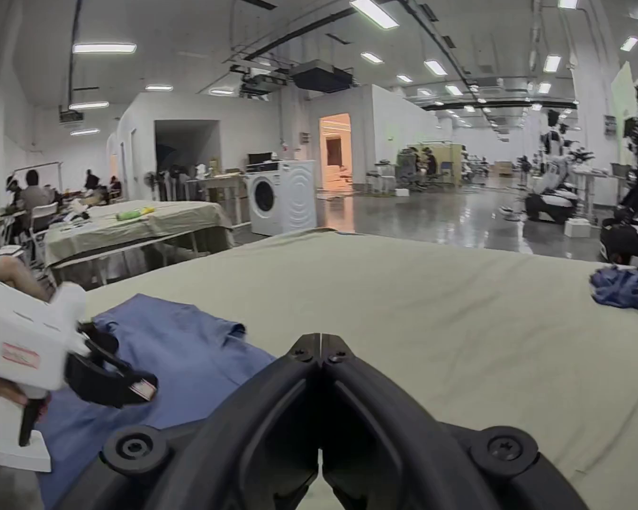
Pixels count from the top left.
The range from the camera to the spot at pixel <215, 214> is 168.5 centimeters.
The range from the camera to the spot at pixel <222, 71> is 610.4 centimeters.
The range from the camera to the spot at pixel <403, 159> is 631.7 centimeters.
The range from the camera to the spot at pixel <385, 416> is 6.5 centimeters.
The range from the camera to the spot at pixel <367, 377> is 8.2 centimeters.
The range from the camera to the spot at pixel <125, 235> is 123.0 centimeters.
